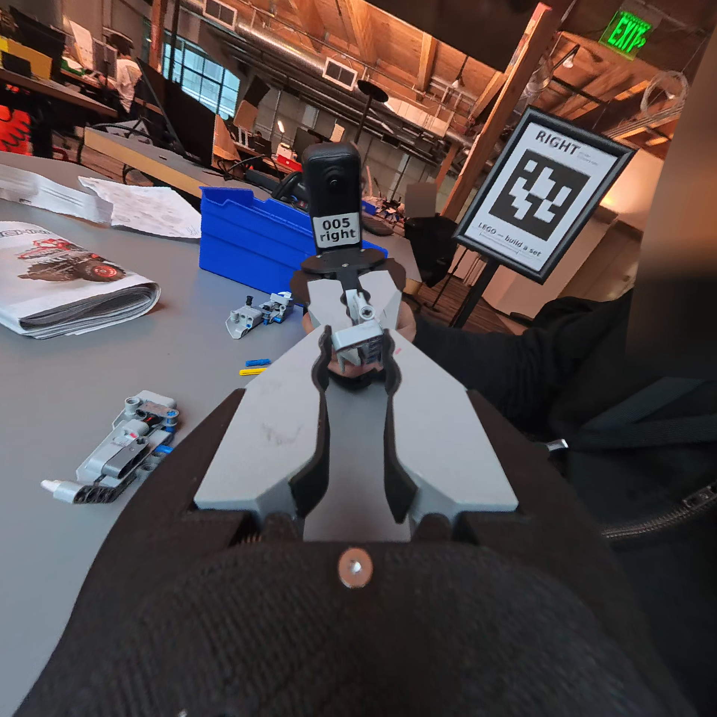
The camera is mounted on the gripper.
Input: Between the grey table at pixel 116,368 and the grey lego subassembly at pixel 116,446, which is further from where the shot was taken?
Output: The grey table
Input: Give the depth of the blue bin at pixel 248,240 relative to the camera.
Output: About 15.5 inches
Input: How much is the distance from the framed sign at pixel 543,201 to the point at 255,394?
Output: About 32.9 inches
